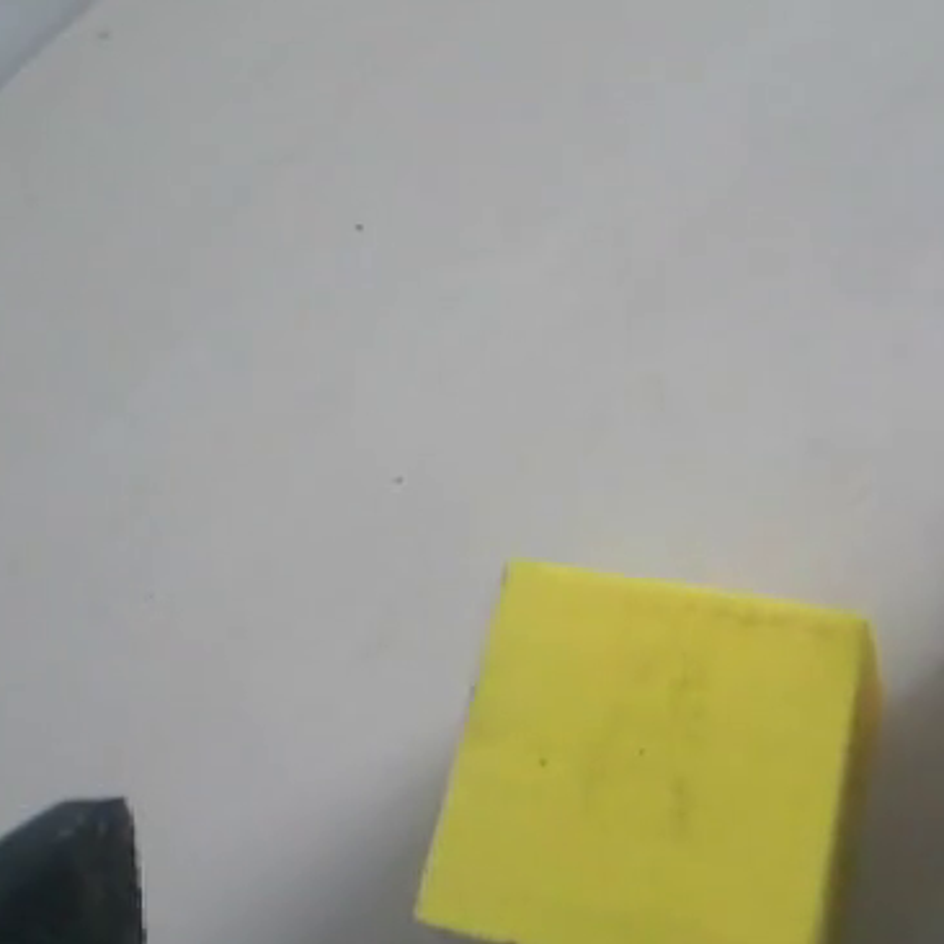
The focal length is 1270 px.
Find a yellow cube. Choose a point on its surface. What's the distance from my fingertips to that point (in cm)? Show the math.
Where the fingertips would meet: pixel (595, 899), depth ≈ 12.0 cm
Yellow cube: pixel (653, 798), depth ≈ 18.9 cm
Forward = object depth − fingertip depth = 18.9 − 12.0 = 6.9 cm
Right of the fingertips ≈ 1.0 cm
Down from the fingertips ≈ 0.3 cm
Straight-line distance = √(forward² + right² + down²) = √(6.9² + 1.0² + 0.3²) = 7.0 cm
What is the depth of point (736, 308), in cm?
27.9
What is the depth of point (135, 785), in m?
0.280
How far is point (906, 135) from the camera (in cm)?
28.1
